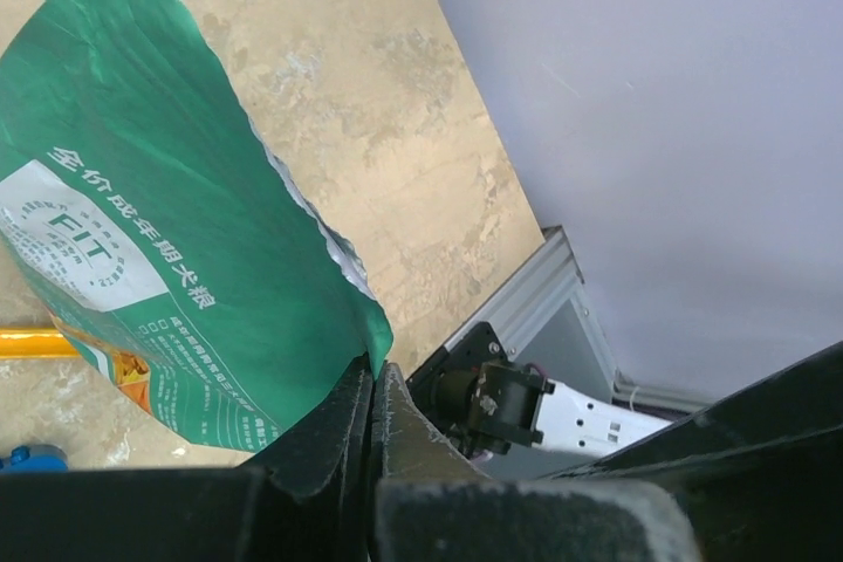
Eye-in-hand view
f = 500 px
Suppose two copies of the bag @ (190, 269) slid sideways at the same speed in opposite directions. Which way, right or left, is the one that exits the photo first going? Left
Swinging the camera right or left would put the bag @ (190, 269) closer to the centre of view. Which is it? Left
